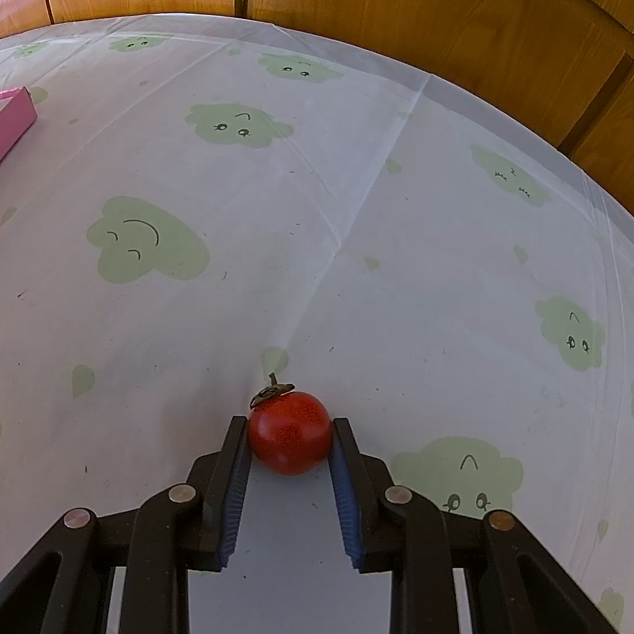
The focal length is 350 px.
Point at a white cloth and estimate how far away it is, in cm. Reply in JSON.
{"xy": [354, 211], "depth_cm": 16.2}
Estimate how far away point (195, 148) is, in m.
0.169
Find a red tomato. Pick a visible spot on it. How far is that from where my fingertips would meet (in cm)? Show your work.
Where the fingertips would meet: at (292, 430), depth ~ 12.9 cm
Red tomato: at (289, 433), depth ~ 10.4 cm
Forward = object depth - fingertip depth = 10.4 - 12.9 = -2.5 cm
Right of the fingertips ~ -0.1 cm
Down from the fingertips ~ -0.6 cm
Distance = sqrt(forward**2 + right**2 + down**2) = sqrt((-2.5)**2 + (-0.1)**2 + (-0.6)**2) = 2.6 cm
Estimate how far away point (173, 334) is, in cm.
13.2
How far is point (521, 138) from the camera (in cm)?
21.8
